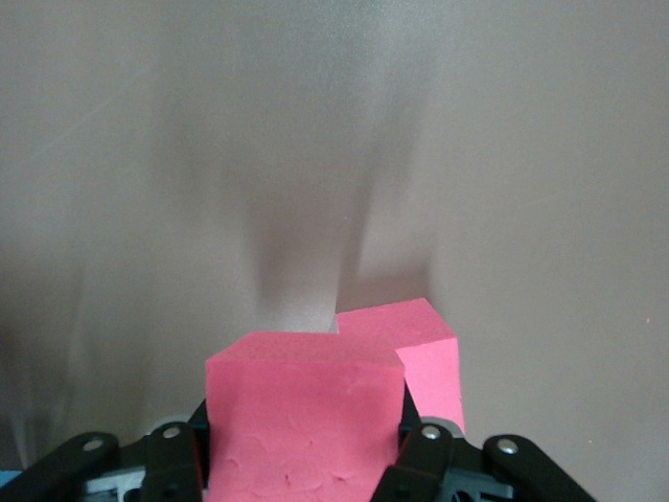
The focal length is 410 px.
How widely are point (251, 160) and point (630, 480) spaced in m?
0.370

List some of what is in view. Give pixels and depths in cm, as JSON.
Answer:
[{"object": "red block", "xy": [302, 413], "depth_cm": 11.8}]

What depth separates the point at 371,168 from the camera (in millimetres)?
241

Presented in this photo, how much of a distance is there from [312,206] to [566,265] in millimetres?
172

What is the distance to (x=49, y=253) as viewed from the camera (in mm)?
237

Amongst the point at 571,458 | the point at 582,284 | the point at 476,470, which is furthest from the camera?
the point at 571,458

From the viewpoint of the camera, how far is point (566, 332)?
0.278 m

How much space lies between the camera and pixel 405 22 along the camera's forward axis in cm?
22.3

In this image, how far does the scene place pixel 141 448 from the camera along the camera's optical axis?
0.113 meters

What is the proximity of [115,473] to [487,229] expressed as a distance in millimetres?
227

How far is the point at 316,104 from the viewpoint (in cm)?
23.0

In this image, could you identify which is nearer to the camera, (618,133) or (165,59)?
(165,59)

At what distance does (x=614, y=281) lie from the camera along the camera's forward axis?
0.272 meters

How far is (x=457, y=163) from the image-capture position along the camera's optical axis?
24.4 cm

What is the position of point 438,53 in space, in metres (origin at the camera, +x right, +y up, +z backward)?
(0.057, 0.114, -0.229)

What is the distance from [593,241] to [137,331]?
0.981ft

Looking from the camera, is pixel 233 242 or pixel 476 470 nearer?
pixel 476 470

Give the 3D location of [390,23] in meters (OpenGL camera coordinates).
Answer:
(0.029, 0.128, -0.223)
